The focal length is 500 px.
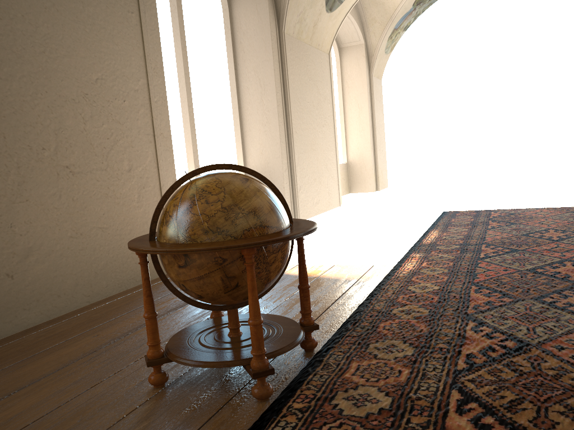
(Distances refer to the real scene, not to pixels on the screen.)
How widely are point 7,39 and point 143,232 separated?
2675mm

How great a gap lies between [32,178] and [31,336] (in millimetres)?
1567

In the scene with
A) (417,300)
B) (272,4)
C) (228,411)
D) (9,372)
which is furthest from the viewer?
(272,4)

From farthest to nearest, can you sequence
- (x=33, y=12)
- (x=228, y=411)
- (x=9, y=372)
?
(x=33, y=12), (x=9, y=372), (x=228, y=411)

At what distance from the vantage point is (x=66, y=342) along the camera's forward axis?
4.38 meters

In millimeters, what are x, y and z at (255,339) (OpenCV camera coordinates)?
(-184, 679, 2940)

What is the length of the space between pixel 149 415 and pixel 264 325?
1056 millimetres

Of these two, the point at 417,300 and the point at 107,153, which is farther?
the point at 107,153

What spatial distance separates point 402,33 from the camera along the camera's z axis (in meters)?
18.5

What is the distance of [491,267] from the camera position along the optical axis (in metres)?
5.63

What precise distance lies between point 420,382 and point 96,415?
6.48 ft

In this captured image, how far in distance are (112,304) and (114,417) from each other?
109 inches

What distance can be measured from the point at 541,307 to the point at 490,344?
3.20ft

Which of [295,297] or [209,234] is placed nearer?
[209,234]

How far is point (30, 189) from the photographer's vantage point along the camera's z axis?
4978mm

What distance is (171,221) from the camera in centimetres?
309

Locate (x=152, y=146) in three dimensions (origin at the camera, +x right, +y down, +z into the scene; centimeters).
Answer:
(-182, -105, 670)

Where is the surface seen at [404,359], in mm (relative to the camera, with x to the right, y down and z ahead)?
(799, 910, 3365)

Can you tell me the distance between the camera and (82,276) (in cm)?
556

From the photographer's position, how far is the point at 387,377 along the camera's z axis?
311 centimetres

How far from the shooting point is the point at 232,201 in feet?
9.98

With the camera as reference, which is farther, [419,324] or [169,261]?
[419,324]

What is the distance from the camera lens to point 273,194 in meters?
3.33
